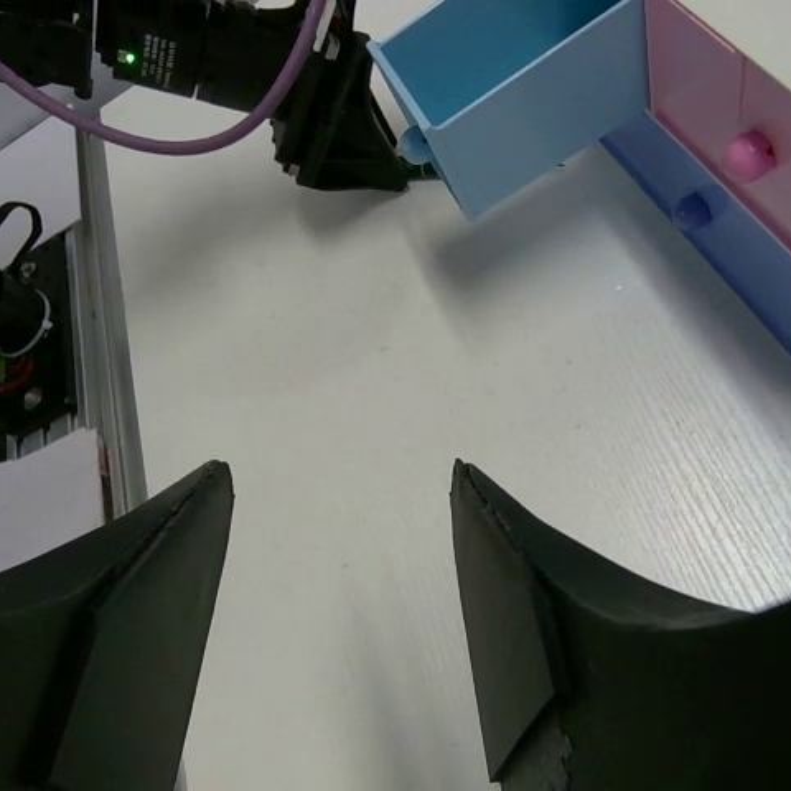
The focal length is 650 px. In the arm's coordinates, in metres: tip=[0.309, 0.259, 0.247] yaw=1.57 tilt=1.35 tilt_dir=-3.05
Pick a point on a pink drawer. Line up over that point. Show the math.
Pink drawer: at (694, 70)
Going straight down, the gripper lands at: (516, 611)
Gap right in the picture ~ 0.117 m
Gap up in the picture ~ 0.190 m
Picture right, in the arm's axes = (cos(yaw), sin(yaw)) = (cos(1.57), sin(1.57)) = (0.001, 1.000)
Picture up, in the arm's axes = (-sin(yaw), cos(yaw)) = (-1.000, 0.001)
Move = gap right * picture right + gap up * picture up = 0.117 * (0.001, 1.000) + 0.190 * (-1.000, 0.001) = (-0.190, 0.117) m
New position = tip + move = (0.309, 0.259) + (-0.190, 0.117) = (0.119, 0.376) m
Distance to move = sqrt((-0.190)**2 + 0.117**2) = 0.223 m
Already lined up (within 0.02 m)? 0.223 >= 0.02, so no
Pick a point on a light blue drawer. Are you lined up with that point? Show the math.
Light blue drawer: at (508, 86)
Going straight down, the gripper lands at: (516, 611)
Gap right in the picture ~ 0.043 m
Gap up in the picture ~ 0.196 m
Picture right, in the arm's axes = (cos(yaw), sin(yaw)) = (cos(1.57), sin(1.57)) = (0.001, 1.000)
Picture up, in the arm's axes = (-sin(yaw), cos(yaw)) = (-1.000, 0.001)
Move = gap right * picture right + gap up * picture up = 0.043 * (0.001, 1.000) + 0.196 * (-1.000, 0.001) = (-0.196, 0.043) m
New position = tip + move = (0.309, 0.259) + (-0.196, 0.043) = (0.113, 0.302) m
Distance to move = sqrt((-0.196)**2 + 0.043**2) = 0.201 m
Lined up (within 0.02 m)? 0.201 >= 0.02, so no
